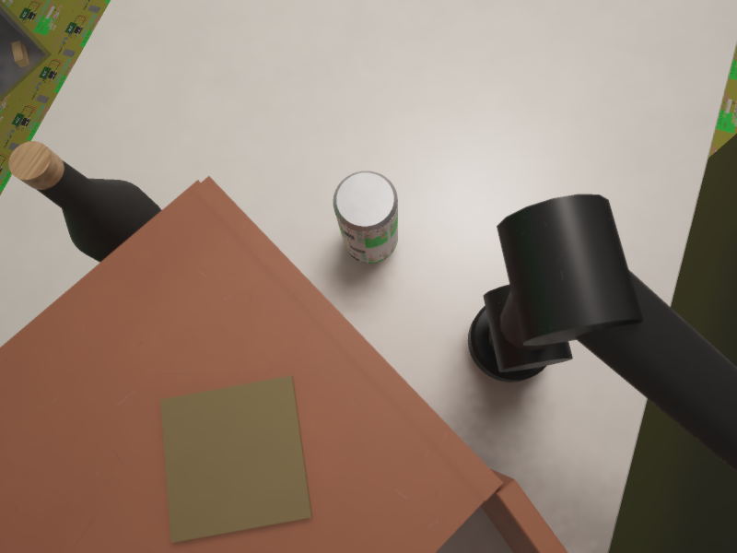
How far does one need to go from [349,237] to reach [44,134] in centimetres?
45.8

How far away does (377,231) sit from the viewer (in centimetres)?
57.7

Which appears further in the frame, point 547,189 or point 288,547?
point 547,189

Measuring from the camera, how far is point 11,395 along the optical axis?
0.361m

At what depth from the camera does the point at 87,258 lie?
704mm

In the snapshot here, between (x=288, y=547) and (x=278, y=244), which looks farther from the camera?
(x=278, y=244)

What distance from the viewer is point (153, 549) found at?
333 mm

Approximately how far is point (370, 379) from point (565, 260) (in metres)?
0.135

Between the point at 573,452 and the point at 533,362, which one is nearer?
the point at 533,362

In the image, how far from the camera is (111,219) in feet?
1.566

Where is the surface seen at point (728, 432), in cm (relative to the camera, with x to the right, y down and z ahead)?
(23.3, 10.1, 36.8)

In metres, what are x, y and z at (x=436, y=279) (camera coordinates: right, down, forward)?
(0.080, 0.004, 0.674)

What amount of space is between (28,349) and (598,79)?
0.698m

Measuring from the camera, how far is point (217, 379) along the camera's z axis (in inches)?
14.04

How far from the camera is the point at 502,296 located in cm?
53.7

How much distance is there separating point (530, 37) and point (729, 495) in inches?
30.12

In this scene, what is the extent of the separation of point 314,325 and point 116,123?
0.543 metres

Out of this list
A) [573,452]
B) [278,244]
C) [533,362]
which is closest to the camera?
[533,362]

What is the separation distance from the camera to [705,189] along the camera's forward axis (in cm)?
143.0

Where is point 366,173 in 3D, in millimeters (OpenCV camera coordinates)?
(-2, -105, 581)

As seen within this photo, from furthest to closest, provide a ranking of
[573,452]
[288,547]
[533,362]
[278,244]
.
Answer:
[278,244]
[573,452]
[533,362]
[288,547]

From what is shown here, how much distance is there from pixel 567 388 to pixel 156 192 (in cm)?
55.0

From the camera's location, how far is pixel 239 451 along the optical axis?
1.120ft
